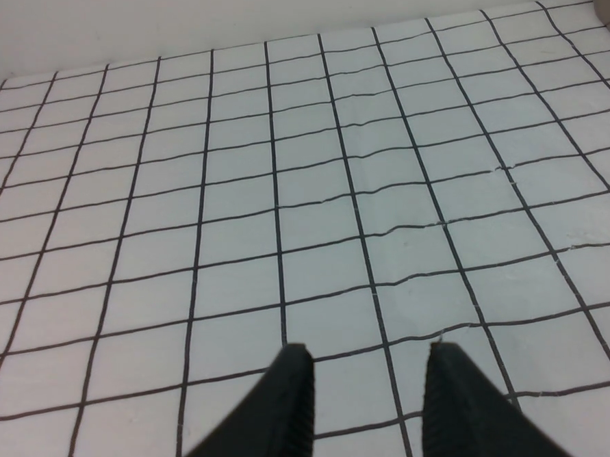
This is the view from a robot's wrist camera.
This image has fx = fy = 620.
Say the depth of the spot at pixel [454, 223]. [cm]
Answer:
34.5 cm
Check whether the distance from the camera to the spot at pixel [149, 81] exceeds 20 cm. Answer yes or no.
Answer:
Yes
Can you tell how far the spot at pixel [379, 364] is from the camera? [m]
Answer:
0.283 m
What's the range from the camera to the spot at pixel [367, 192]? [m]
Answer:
0.380 m
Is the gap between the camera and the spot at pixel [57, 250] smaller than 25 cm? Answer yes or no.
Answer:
No
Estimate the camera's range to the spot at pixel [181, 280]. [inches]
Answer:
13.7 in
